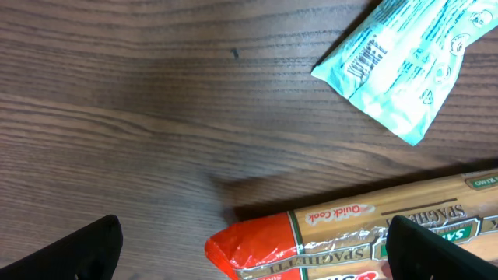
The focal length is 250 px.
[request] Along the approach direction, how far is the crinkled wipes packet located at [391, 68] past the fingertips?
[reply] Estimated 9.2 cm.
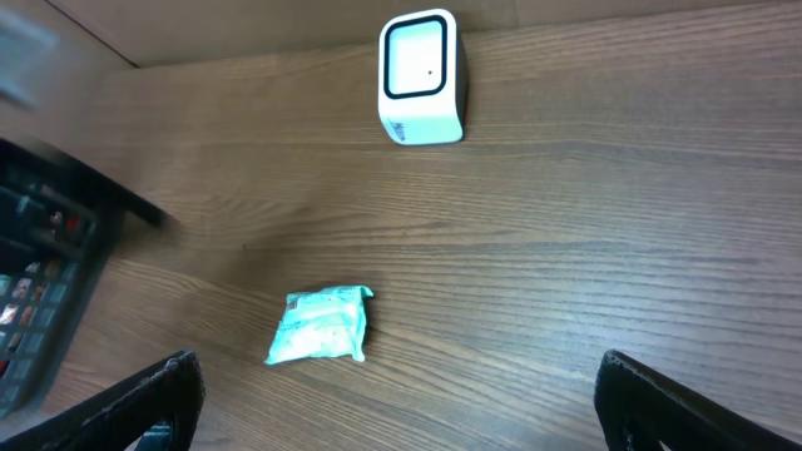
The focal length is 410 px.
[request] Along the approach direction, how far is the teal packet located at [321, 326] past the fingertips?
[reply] Estimated 26.8 cm.
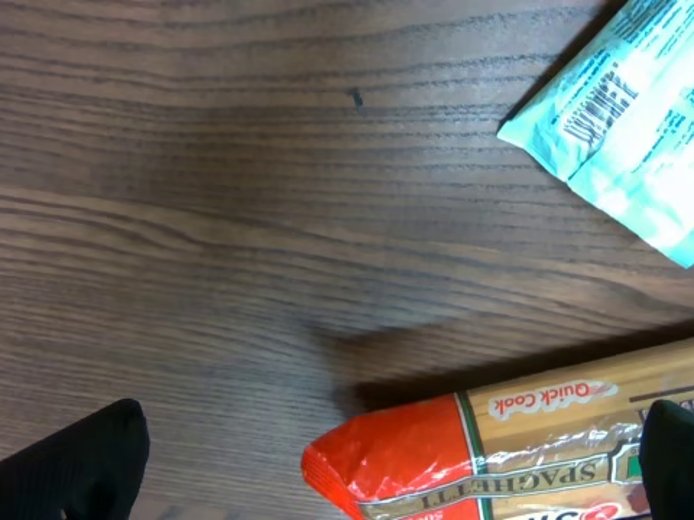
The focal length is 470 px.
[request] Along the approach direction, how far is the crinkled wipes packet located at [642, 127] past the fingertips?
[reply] Estimated 9.3 cm.
